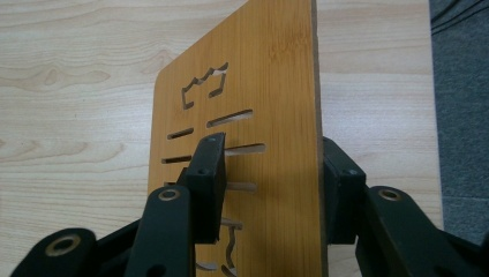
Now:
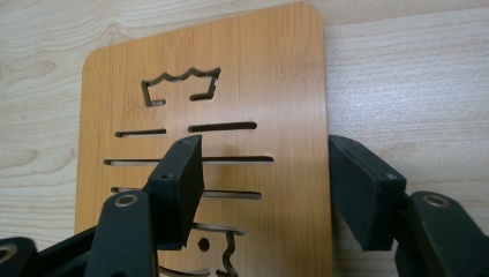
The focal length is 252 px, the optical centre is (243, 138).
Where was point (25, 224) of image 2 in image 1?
[72, 203]
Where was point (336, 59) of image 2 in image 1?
[331, 95]
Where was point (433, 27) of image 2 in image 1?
[390, 81]
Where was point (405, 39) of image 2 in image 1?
[374, 87]
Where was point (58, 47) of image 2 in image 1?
[112, 62]
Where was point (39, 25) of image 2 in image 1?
[96, 42]
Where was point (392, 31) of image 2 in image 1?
[366, 81]
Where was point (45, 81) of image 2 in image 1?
[98, 87]
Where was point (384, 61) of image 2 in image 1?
[361, 100]
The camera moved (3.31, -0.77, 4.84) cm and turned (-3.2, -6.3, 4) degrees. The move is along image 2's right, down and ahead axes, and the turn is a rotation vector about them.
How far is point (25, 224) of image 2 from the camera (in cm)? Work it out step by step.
In image 1: (72, 203)
Lens distortion: small
With the camera's turn undone = (72, 203) rotated by (3.2, 6.3, -4) degrees = (116, 195)
Parallax in x = 116 - 25 = 91 px
Pixels from centre = 116 - 243 = -127 px
Depth = (focal length · move right - pixels from centre · move ahead) / parallax = (252 · 3.31 - (-127) · 4.84) / 91 = (834.12 - (-614.68)) / 91 = 1448.8 / 91 = 15.9 cm
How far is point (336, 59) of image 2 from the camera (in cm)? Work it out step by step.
In image 1: (331, 95)
Lens distortion: small
With the camera's turn undone = (331, 95) rotated by (3.2, 6.3, -4) degrees = (361, 71)
Parallax in x = 361 - 336 = 25 px
Pixels from centre = 361 - 243 = 118 px
Depth = (focal length · move right - pixels from centre · move ahead) / parallax = (252 · 3.31 - 118 · 4.84) / 25 = (834.12 - 571.12) / 25 = 263 / 25 = 10.5 cm
